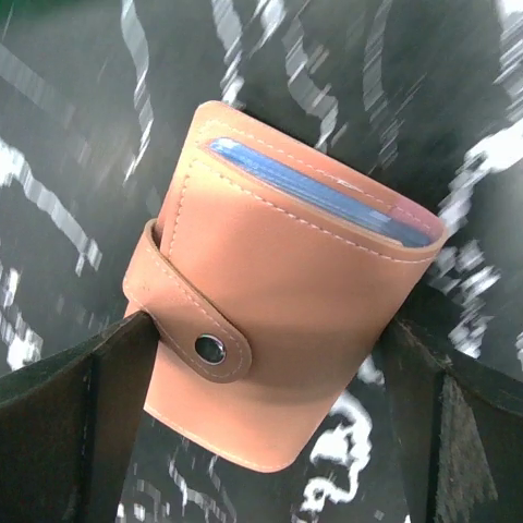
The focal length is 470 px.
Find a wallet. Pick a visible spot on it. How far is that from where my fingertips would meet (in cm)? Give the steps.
Where the fingertips would meet: at (265, 322), depth ≈ 14.9 cm
Wallet: at (284, 253), depth ≈ 11.5 cm
Forward = object depth - fingertip depth = 11.5 - 14.9 = -3.4 cm
Right of the fingertips ≈ 0.6 cm
Down from the fingertips ≈ -2.1 cm
Distance = √(forward² + right² + down²) = √((-3.4)² + 0.6² + (-2.1)²) = 4.0 cm
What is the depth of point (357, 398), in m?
0.172
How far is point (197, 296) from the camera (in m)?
0.127
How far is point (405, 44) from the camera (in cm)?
11.3
